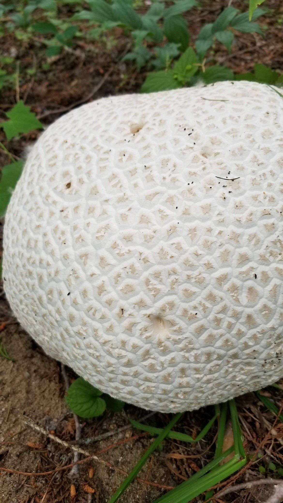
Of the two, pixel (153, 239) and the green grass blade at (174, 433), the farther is the green grass blade at (174, 433).
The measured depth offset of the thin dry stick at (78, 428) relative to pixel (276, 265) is seven centimetres.
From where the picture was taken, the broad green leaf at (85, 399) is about forty-five centimetres away.
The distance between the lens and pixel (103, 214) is forty centimetres.
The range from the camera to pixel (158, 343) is thirty-nine centimetres.
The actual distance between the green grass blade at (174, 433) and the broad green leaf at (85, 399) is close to eight centimetres.
